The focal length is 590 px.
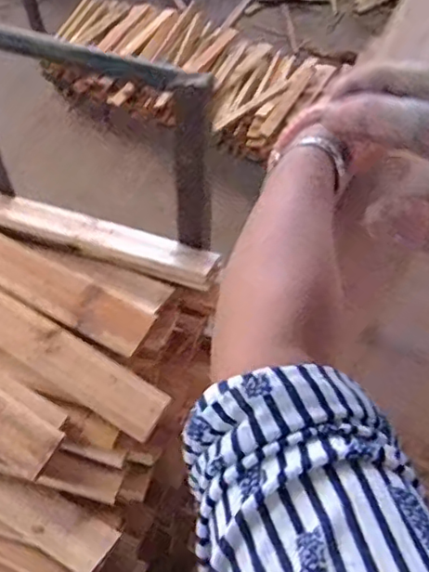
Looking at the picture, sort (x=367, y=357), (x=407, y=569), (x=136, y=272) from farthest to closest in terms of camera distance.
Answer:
(x=136, y=272) → (x=367, y=357) → (x=407, y=569)

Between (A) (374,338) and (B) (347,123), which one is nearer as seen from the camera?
(B) (347,123)

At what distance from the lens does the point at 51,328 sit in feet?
3.295

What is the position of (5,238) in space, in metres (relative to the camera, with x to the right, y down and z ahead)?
(-0.387, -0.086, 1.089)

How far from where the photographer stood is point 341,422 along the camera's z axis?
0.241 meters

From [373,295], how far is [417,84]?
157 mm

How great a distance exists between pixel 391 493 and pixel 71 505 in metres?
0.830

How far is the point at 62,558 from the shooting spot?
2.830ft

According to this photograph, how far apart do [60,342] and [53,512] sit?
0.281m

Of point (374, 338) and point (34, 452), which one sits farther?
point (34, 452)

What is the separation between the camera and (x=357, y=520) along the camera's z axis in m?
0.200

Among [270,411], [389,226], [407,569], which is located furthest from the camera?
[389,226]

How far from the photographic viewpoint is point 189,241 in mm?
1112

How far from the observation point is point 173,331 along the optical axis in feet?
3.364

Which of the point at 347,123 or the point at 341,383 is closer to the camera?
the point at 341,383

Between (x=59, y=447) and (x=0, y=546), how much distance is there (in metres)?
0.179

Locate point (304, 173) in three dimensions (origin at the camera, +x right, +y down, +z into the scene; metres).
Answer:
(0.055, -0.069, 0.378)

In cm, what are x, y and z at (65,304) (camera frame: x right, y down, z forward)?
(-25.9, 3.3, 101.4)

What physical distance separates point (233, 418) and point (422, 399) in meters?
0.203

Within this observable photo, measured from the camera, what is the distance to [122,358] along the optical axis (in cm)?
99.4

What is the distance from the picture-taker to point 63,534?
880 millimetres

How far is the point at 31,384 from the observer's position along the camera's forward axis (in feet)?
3.201
